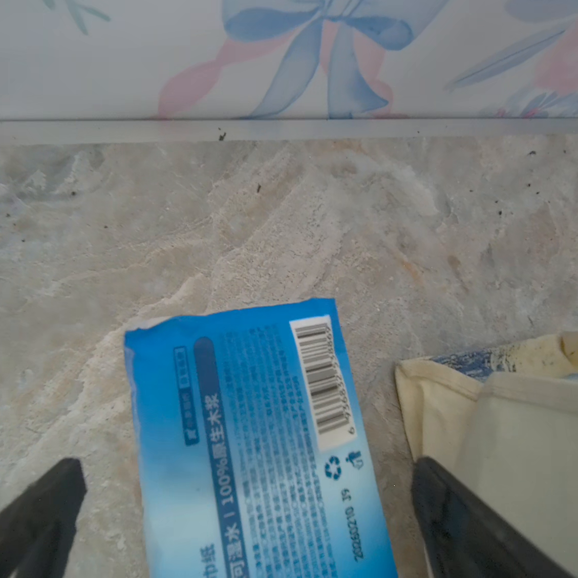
Determine if the end effector, advanced 3.2 cm along its pointing direction, would still be short of the blue pack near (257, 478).
a: No
b: Yes
a
Does the direction the gripper faces take it within 1.4 cm of the blue pack?
a: Yes
b: No
b
